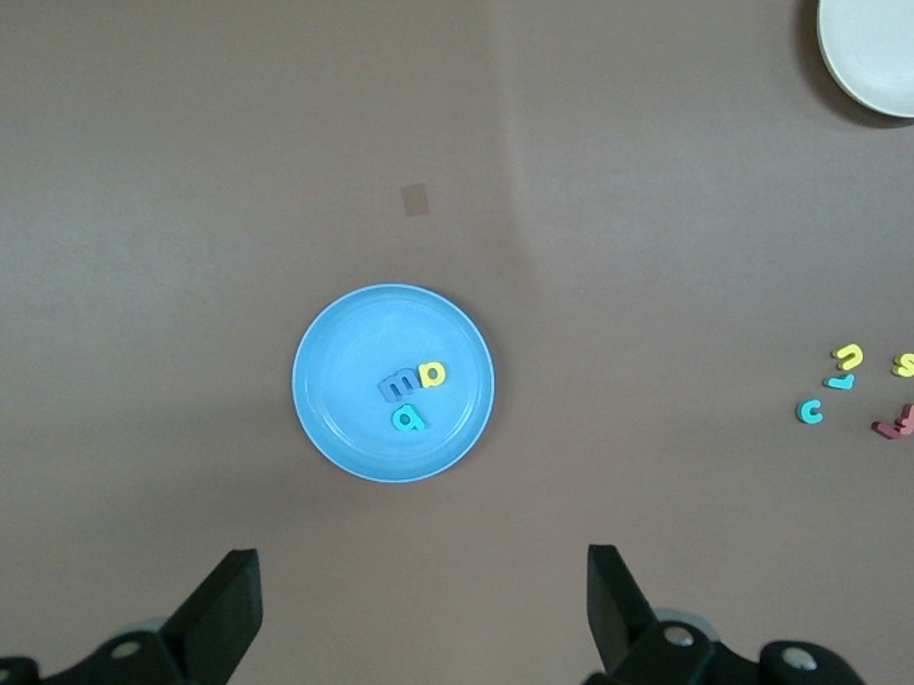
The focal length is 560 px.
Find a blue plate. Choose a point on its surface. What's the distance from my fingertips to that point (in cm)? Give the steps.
Where the fingertips would meet: at (426, 557), depth ≈ 16.4 cm
Blue plate: at (392, 370), depth ≈ 56.2 cm
Forward = object depth − fingertip depth = 56.2 − 16.4 = 39.8 cm
Right of the fingertips ≈ -6.0 cm
Down from the fingertips ≈ -4.0 cm
Straight-line distance = √(forward² + right² + down²) = √(39.8² + (-6.0)² + (-4.0)²) = 40.4 cm
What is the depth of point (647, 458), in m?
0.580
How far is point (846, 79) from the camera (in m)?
0.528
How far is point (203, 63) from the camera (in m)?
0.532
